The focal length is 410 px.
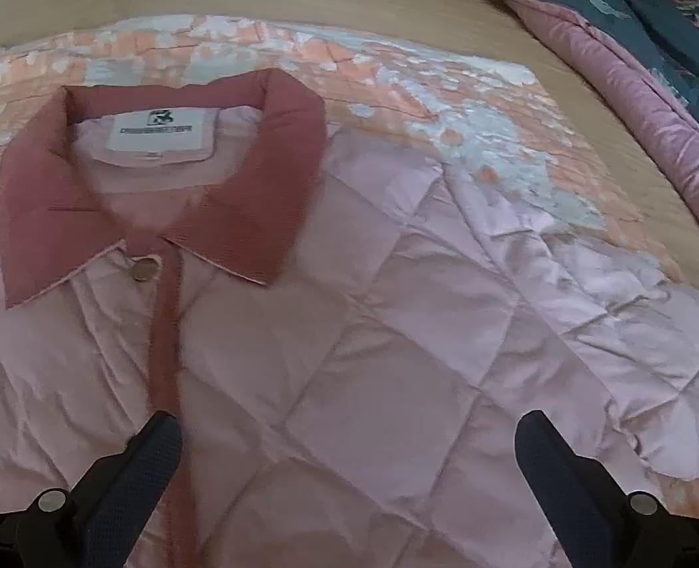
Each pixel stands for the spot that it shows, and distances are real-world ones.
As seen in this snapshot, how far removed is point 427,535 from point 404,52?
50.8 centimetres

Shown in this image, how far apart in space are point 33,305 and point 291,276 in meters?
0.145

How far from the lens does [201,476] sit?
0.150 m

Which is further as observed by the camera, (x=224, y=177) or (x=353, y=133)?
(x=353, y=133)

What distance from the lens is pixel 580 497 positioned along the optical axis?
0.066 metres

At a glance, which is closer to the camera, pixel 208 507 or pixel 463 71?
pixel 208 507

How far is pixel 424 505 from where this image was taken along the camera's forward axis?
15.7 cm

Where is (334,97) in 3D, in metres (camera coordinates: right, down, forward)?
(-0.014, -0.177, 0.358)

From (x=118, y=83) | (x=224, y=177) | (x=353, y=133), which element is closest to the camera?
(x=224, y=177)

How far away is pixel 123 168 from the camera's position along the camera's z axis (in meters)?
0.234

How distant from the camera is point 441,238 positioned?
239 millimetres

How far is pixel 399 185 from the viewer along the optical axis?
0.842ft

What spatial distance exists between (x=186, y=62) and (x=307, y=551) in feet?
1.396

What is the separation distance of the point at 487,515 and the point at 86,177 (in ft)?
0.985

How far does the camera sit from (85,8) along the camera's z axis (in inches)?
18.15

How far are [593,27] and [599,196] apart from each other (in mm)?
485

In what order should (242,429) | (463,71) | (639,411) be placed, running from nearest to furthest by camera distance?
(242,429) < (639,411) < (463,71)

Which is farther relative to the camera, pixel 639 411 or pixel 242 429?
pixel 639 411

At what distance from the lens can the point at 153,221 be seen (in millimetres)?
215

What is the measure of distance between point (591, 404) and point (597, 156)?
0.371m

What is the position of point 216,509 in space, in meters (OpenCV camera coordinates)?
(-0.055, 0.092, 0.143)

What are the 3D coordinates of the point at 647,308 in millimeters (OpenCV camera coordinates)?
(214, 15, 235)

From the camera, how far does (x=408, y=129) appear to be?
34.8 cm
